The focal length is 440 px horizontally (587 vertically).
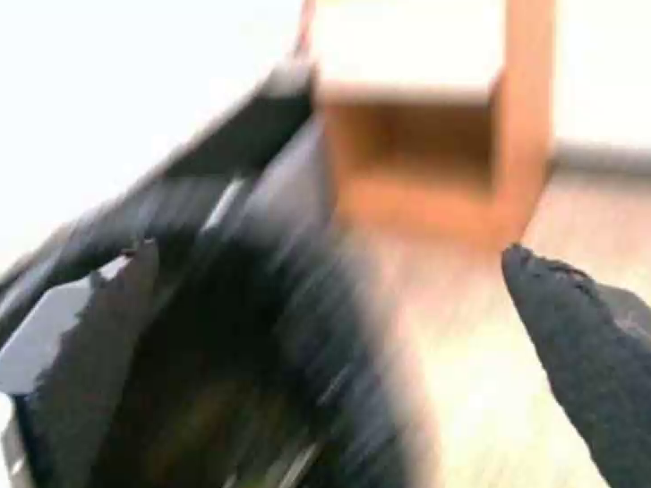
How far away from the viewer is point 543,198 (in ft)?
3.371

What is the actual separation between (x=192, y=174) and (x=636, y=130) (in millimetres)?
893

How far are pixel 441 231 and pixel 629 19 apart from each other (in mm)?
454

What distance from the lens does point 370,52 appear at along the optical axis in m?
0.832

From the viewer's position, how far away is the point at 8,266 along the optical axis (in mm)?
544

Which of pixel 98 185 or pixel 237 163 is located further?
pixel 237 163

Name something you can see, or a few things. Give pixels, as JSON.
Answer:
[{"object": "bin", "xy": [270, 355]}]

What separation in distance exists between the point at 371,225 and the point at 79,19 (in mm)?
694

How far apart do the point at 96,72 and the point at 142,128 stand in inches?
3.50

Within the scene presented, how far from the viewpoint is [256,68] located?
779mm

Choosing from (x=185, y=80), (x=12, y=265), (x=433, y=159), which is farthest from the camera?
(x=433, y=159)

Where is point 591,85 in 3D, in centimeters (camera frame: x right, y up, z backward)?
(55.1, 24.7, -94.8)

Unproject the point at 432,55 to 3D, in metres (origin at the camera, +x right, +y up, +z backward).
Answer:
(0.182, 0.243, -0.767)

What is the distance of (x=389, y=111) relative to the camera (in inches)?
45.72

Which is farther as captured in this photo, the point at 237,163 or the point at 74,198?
the point at 237,163

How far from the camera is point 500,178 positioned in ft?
2.701

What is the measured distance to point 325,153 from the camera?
1044 millimetres

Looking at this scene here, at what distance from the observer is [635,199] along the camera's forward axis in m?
0.953
